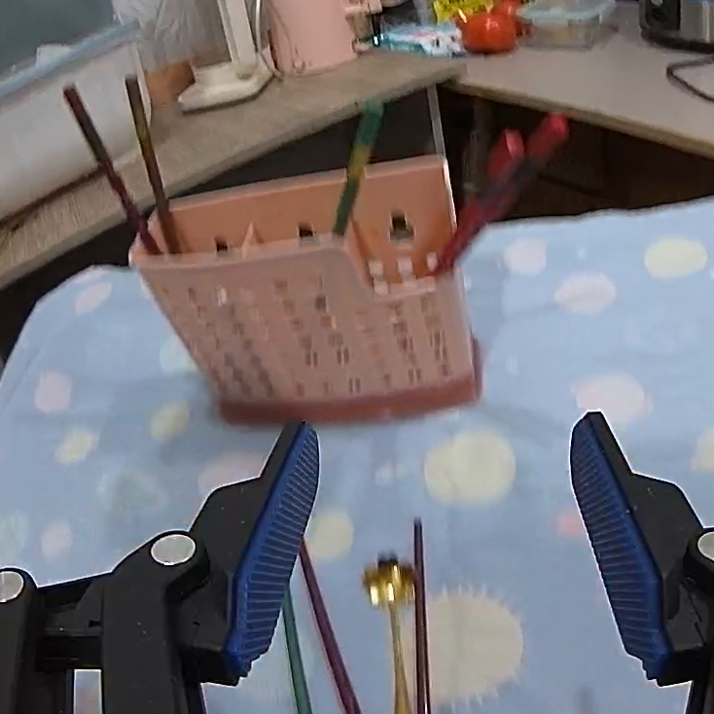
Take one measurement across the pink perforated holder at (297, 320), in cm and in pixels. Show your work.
Physical size ≈ 15.7 cm
Edge pixels: (282, 180), (324, 422)
Apparent size = √((324 − 282)² + (422 − 180)²) = 246 px
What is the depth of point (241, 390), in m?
0.38
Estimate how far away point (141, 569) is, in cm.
6.7
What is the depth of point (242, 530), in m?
0.08
